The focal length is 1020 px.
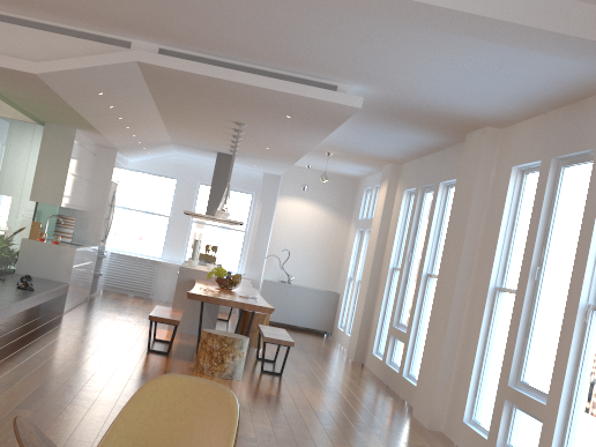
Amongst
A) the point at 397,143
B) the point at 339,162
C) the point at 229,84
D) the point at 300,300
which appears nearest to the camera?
the point at 229,84

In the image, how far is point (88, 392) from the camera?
7.54 meters

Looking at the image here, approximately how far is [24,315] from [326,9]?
22.7 feet

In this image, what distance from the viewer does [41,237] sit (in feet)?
42.3

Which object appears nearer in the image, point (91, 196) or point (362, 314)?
point (362, 314)

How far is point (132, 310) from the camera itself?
1489 cm

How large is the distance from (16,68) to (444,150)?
498 cm

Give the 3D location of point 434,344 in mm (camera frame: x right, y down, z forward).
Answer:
(1245, 1103, 9282)

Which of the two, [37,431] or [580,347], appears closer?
[37,431]

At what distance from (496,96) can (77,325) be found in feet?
20.1

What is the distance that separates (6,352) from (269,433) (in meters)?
2.67

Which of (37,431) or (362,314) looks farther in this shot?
(362,314)

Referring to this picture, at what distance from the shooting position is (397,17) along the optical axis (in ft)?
17.7

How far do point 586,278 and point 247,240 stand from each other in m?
12.0

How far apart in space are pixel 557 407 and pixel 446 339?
265 centimetres

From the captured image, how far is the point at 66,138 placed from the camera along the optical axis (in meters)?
12.7

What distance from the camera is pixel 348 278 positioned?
656 inches

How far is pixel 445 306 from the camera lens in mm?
9180

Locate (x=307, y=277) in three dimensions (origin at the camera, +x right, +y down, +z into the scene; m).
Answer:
(0.17, 0.93, 17.52)

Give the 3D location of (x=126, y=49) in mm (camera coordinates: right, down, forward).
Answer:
(-1353, -1376, 8126)

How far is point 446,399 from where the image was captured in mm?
8947

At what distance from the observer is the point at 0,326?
10270mm

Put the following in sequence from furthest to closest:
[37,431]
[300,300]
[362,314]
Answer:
1. [300,300]
2. [362,314]
3. [37,431]
